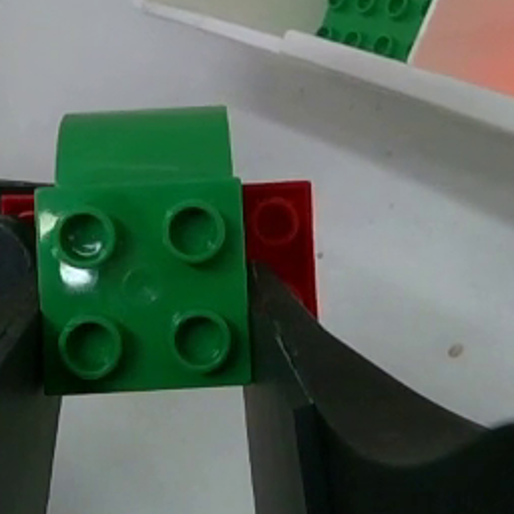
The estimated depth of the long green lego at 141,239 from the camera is five inches.
